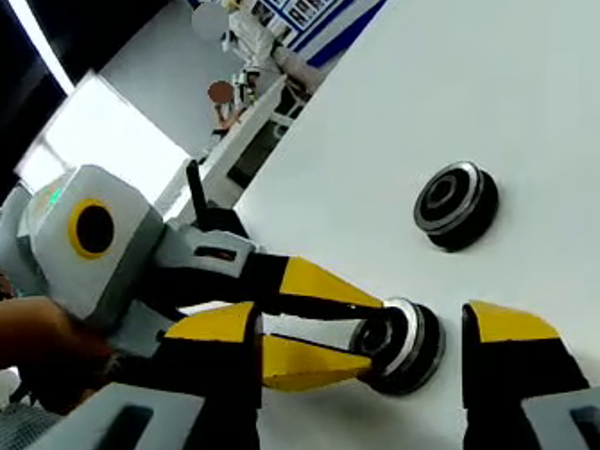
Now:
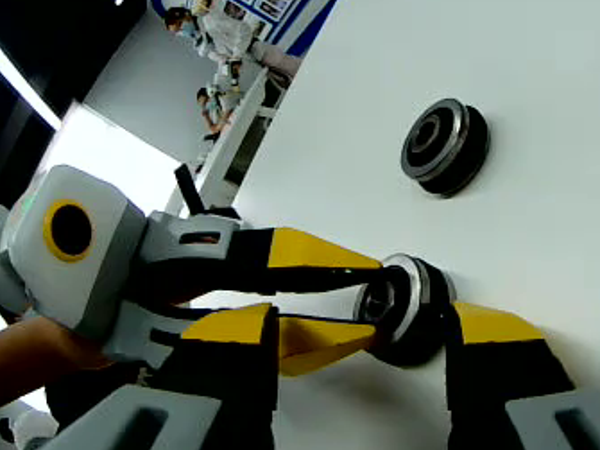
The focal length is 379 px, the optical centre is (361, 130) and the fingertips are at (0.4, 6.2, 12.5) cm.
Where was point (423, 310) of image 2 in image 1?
[416, 351]
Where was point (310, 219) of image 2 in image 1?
[320, 251]
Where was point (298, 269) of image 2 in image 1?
[307, 298]
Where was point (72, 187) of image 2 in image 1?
[101, 188]
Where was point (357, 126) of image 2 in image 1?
[373, 164]
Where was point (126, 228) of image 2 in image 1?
[144, 233]
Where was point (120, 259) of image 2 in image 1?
[135, 259]
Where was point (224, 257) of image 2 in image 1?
[238, 275]
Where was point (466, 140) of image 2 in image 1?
[478, 204]
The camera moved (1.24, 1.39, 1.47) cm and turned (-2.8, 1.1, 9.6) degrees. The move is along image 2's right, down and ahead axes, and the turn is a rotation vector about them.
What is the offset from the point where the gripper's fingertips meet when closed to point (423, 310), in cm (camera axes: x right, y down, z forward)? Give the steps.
Same point in image 1: (416, 351)
Lens distortion: too large to triangulate
Depth by eye ≈ 11.6 cm
Right of the camera ≈ 2.1 cm
Down from the camera ≈ 6.1 cm
Offset = (right, down, depth) − fingertips = (2.1, 6.1, 11.6) − (0.4, 6.2, 12.5) = (1.7, -0.1, -0.9) cm
Between the fingers? yes
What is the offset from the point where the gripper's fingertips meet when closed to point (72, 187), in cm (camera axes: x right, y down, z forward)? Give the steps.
Same point in image 1: (101, 188)
Lens distortion: too large to triangulate
Depth by eye ≈ 13.6 cm
Right of the camera ≈ -13.3 cm
Down from the camera ≈ 2.6 cm
Offset = (right, down, depth) − fingertips = (-13.3, 2.6, 13.6) − (0.4, 6.2, 12.5) = (-13.7, -3.6, 1.1) cm
Between the fingers? no
